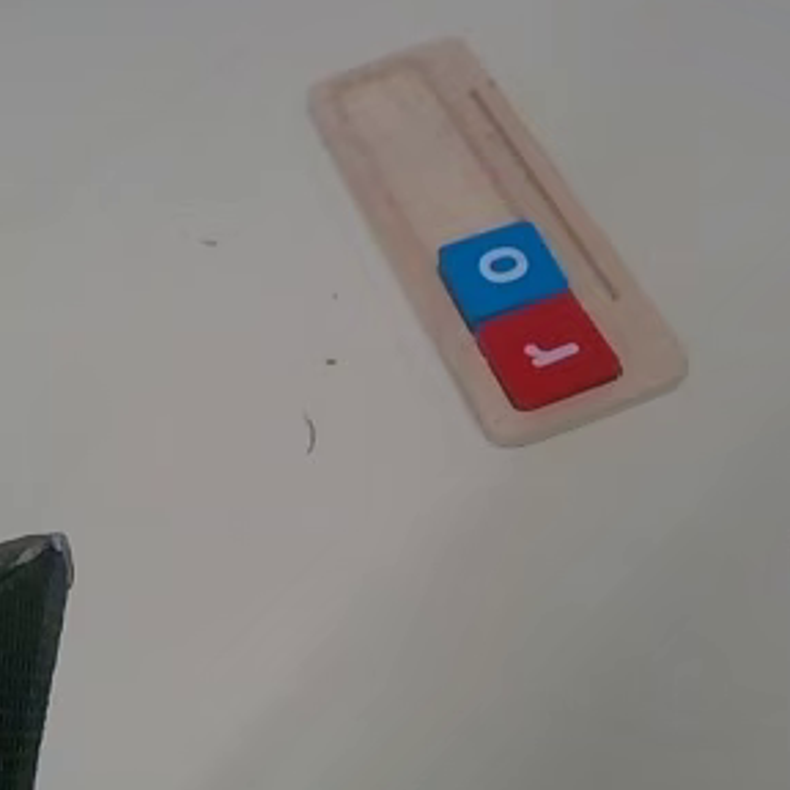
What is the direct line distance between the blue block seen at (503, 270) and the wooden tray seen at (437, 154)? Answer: 6.3 cm
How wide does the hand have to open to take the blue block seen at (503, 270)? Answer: 3.2 cm
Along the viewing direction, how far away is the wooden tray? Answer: 35.4 cm
